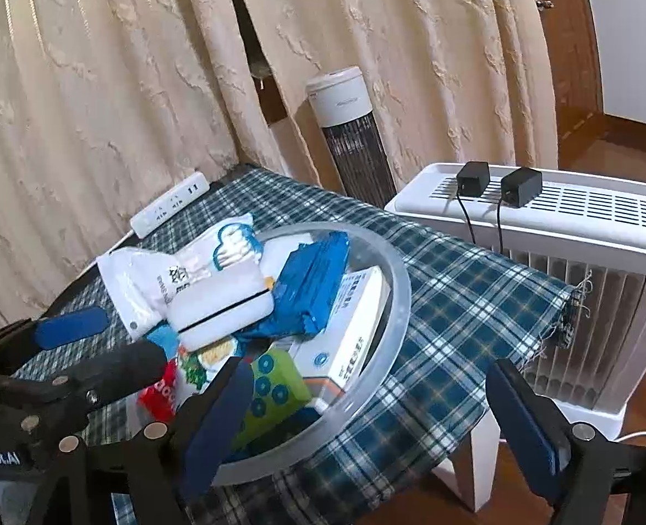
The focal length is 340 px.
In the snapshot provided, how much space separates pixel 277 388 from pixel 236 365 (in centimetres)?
5.1

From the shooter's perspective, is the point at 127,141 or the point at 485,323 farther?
the point at 127,141

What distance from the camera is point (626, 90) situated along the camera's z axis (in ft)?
4.224

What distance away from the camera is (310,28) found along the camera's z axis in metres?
0.619

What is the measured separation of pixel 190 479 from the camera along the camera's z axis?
0.211ft

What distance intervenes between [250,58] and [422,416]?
2.343 feet

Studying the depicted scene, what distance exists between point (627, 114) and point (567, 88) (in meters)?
0.689

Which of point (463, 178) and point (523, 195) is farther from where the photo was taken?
point (463, 178)

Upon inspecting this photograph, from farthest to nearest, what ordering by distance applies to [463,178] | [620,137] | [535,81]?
[620,137]
[535,81]
[463,178]

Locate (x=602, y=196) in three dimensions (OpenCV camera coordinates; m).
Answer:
(0.434, -0.108, 0.392)

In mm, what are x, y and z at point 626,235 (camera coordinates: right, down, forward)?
(405, -39, 319)

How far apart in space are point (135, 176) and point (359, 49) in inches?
20.96

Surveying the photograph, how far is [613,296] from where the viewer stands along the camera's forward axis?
386mm

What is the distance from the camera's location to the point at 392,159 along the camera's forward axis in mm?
763

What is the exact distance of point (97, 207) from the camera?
59.5cm

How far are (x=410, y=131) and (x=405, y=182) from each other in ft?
0.509

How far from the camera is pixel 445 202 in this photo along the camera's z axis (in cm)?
53.8

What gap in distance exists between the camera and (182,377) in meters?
0.186

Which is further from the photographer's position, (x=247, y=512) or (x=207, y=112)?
(x=207, y=112)

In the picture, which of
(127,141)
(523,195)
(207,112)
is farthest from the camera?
(207,112)

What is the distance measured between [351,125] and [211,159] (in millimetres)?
304

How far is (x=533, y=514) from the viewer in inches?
19.66

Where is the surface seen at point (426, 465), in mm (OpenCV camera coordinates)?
(46, 97, 135)
